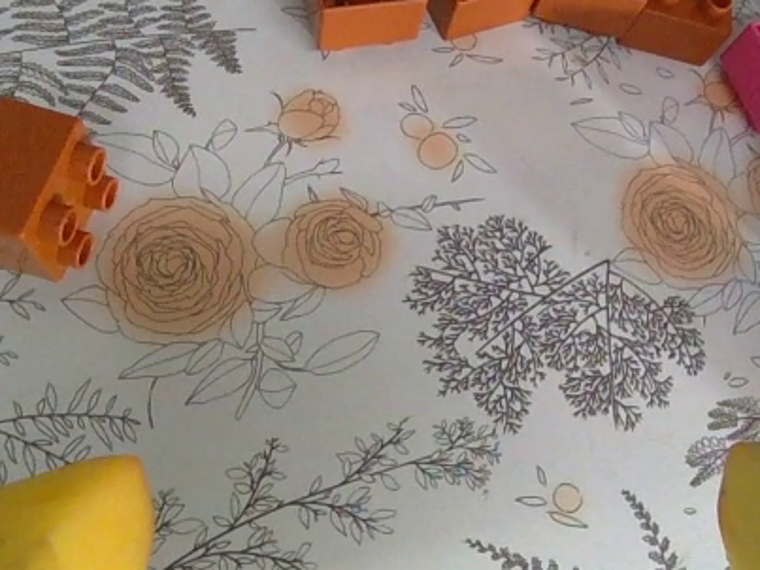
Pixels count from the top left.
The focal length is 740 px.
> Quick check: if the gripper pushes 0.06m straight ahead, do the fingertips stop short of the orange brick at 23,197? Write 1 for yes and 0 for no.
1
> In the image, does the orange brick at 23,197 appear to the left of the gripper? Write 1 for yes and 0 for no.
1
